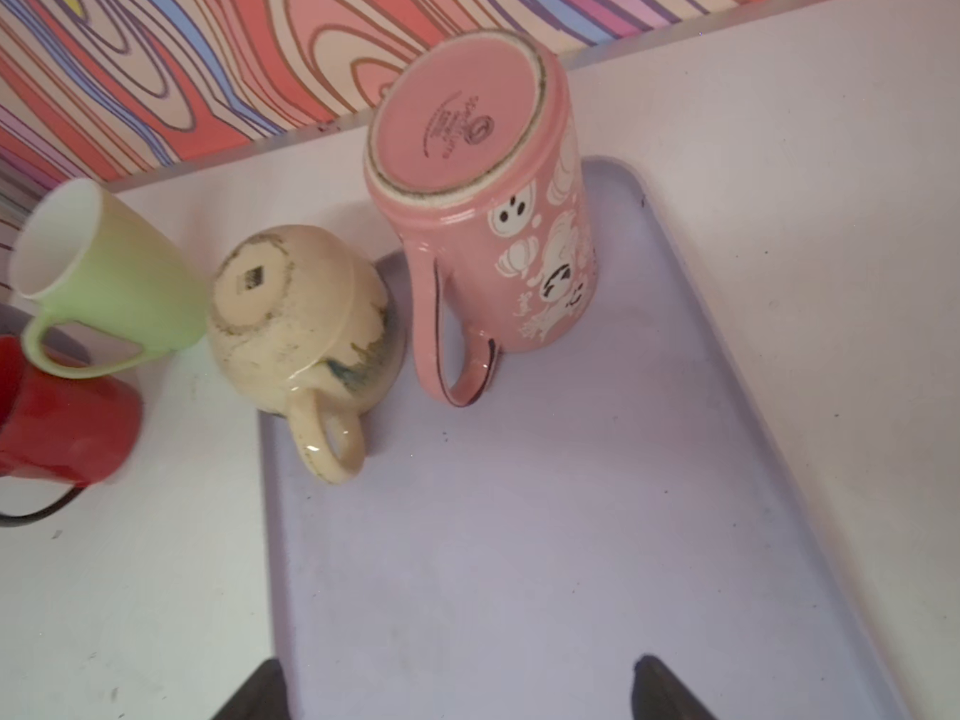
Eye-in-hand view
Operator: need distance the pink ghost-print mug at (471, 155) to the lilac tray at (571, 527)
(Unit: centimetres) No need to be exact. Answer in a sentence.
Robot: It's about 16 cm.
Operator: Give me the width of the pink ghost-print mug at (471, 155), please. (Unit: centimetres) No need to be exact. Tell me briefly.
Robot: Maybe 8 cm.
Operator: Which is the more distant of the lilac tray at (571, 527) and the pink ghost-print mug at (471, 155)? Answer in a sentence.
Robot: The lilac tray is further away.
